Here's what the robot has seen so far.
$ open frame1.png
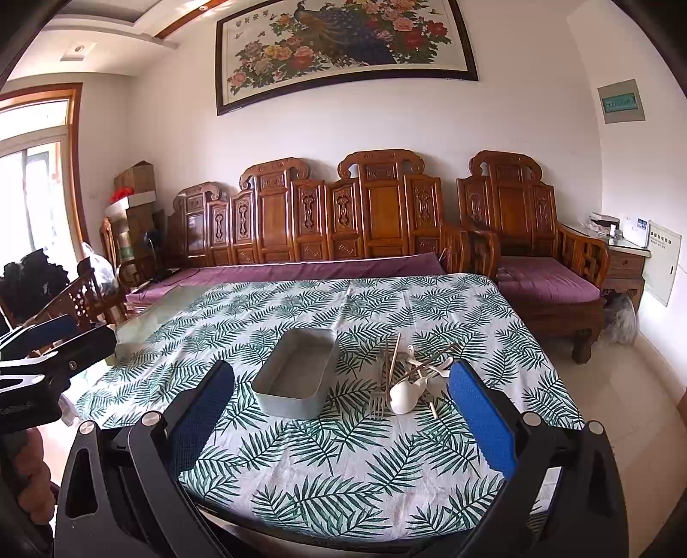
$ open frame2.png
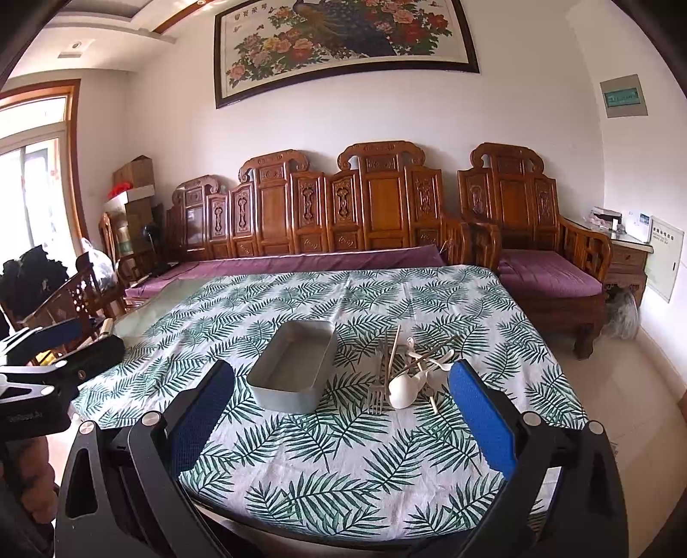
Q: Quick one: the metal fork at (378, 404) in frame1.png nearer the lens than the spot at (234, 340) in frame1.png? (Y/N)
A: Y.
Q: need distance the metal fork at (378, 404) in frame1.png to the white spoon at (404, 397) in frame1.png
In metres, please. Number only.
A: 0.05
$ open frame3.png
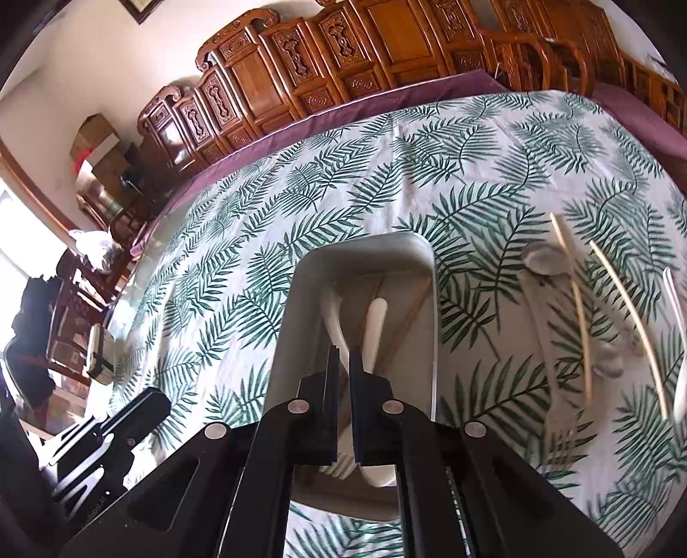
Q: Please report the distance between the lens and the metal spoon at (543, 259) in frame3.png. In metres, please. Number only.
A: 0.19
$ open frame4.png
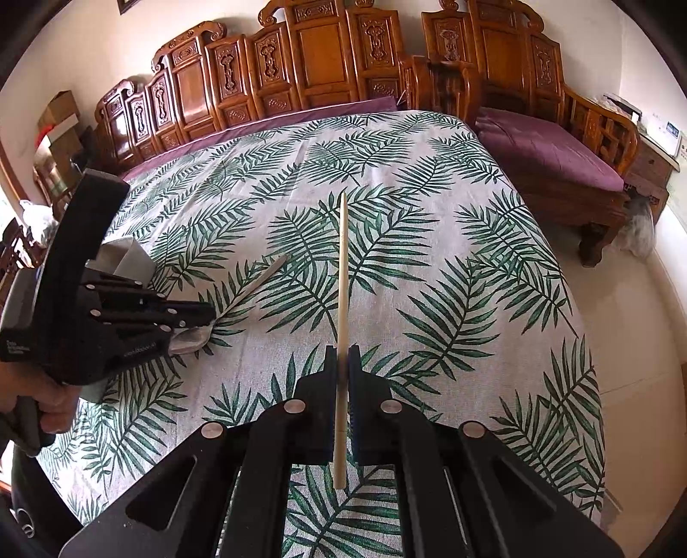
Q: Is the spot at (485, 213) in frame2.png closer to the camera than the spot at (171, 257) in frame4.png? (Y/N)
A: N.
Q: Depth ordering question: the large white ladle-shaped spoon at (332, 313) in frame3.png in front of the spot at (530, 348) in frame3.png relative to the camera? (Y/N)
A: N.
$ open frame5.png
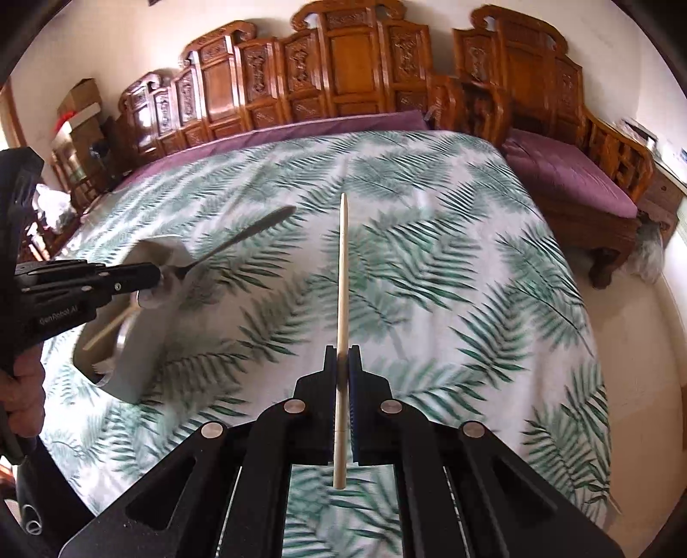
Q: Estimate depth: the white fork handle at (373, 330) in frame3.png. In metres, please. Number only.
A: 0.22
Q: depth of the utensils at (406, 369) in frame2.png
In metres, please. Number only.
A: 0.44
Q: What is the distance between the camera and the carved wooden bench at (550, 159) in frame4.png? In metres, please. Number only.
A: 0.50
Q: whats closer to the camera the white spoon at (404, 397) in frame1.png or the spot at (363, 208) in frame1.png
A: white spoon at (404, 397) in frame1.png
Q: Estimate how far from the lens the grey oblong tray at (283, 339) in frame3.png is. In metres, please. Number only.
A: 0.21
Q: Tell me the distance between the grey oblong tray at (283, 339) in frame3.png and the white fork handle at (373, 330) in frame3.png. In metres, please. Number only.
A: 0.08
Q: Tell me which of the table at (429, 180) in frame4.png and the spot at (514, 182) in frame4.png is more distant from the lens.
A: spot at (514, 182) in frame4.png
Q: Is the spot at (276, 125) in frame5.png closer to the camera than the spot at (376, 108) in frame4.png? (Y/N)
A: N.
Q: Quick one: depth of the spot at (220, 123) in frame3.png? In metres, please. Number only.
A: 1.12
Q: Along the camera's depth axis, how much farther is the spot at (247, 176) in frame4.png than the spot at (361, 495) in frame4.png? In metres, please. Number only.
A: 0.26
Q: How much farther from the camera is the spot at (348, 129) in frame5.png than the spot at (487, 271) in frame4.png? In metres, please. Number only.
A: 0.66
